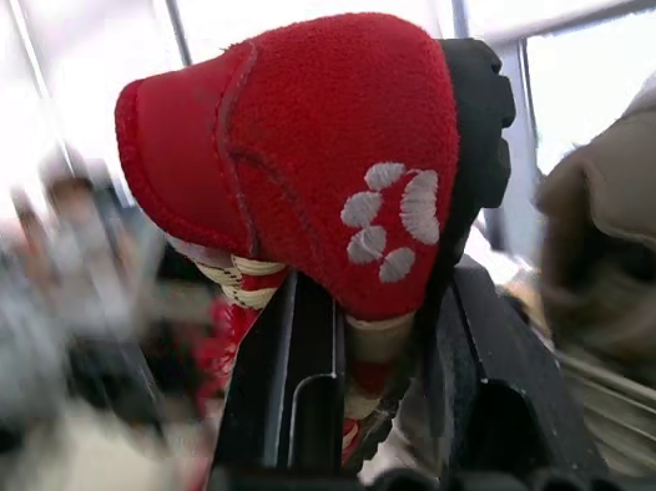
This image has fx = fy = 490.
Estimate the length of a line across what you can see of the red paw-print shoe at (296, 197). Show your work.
Real span ~ 5.7 cm
Edge pixels: (116, 110), (449, 272)
Apparent span = sqrt((449 - 116)**2 + (272 - 110)**2) = 370 px
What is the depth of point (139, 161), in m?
0.075
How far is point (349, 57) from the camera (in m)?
0.065
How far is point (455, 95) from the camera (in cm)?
7.0
